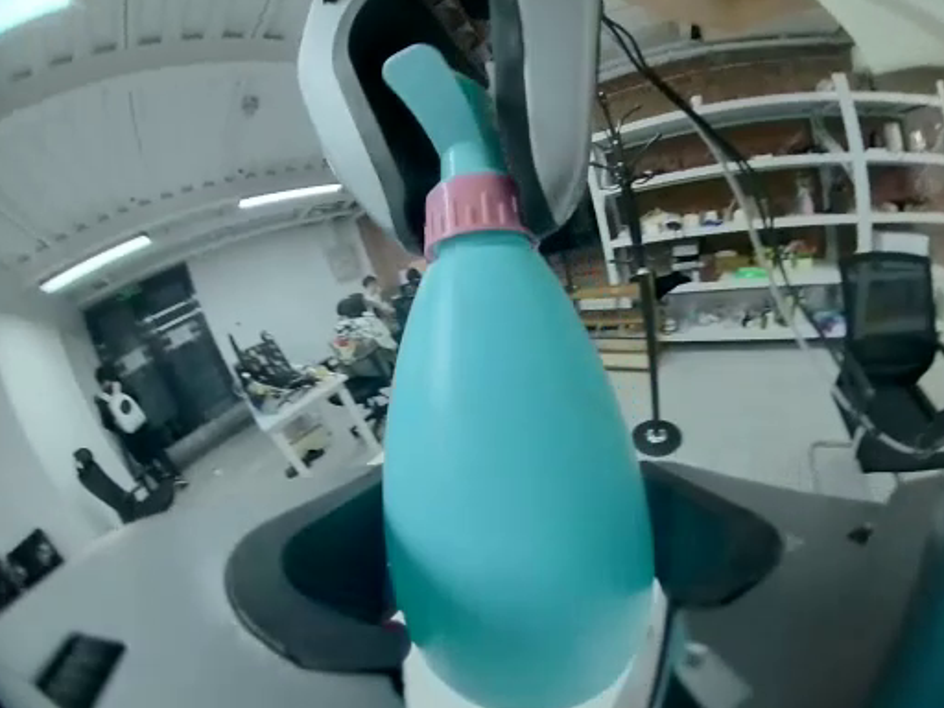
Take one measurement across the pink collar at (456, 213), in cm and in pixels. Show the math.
Actual span: about 2.4 cm
Edges: (424, 223), (515, 197)
Span in pixels = sqrt((515 - 424)^2 + (223 - 197)^2) = 95 px
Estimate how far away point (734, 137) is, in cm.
179.7
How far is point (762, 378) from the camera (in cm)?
175.1
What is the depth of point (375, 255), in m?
5.09
